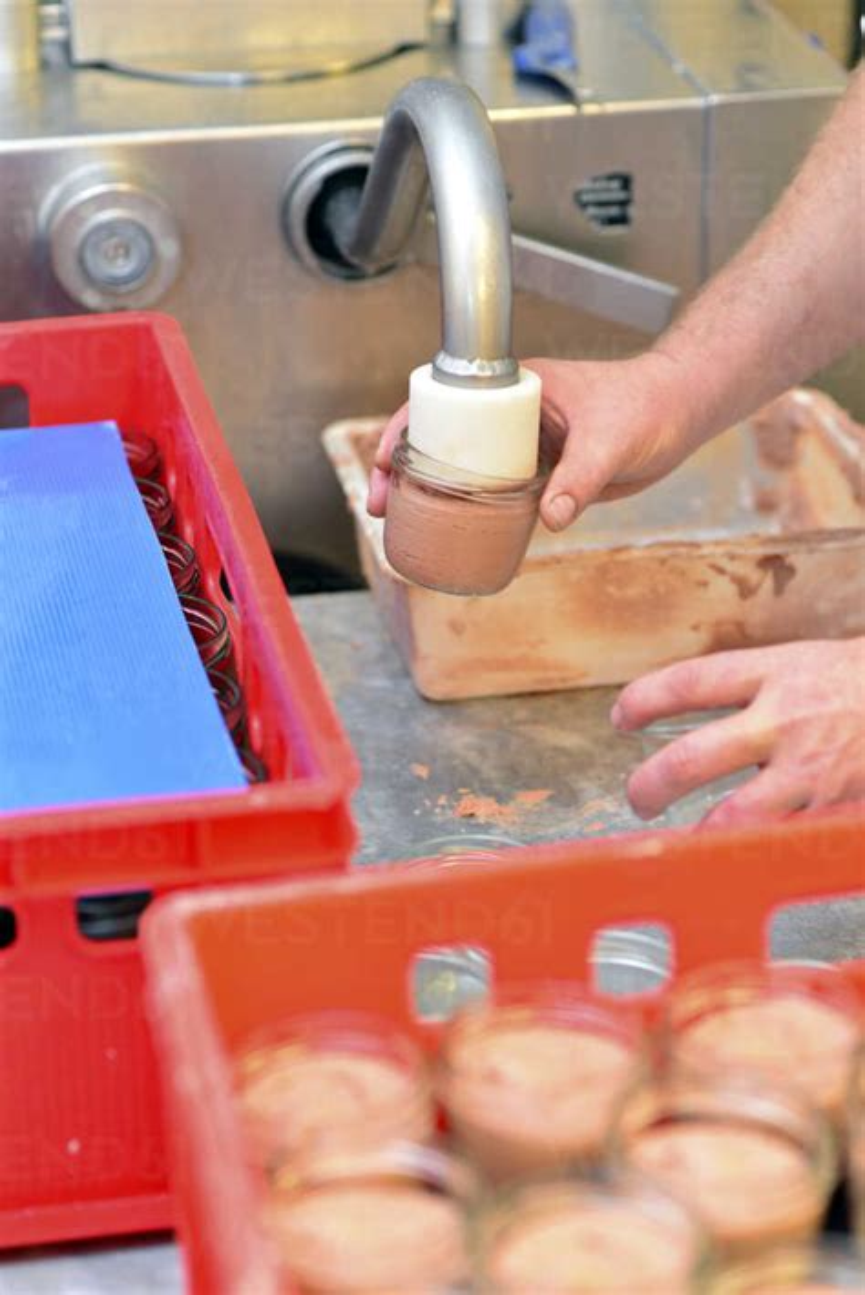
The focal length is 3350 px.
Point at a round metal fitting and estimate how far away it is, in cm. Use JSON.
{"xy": [325, 208], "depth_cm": 226.3}
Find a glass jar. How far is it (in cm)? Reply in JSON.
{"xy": [732, 1159], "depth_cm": 133.6}
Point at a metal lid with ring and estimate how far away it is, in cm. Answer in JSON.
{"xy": [112, 241], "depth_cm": 222.7}
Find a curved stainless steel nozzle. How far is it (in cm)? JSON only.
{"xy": [462, 217], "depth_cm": 161.6}
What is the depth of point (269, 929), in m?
1.397
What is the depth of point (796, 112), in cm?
233.3
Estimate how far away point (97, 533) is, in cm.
180.0
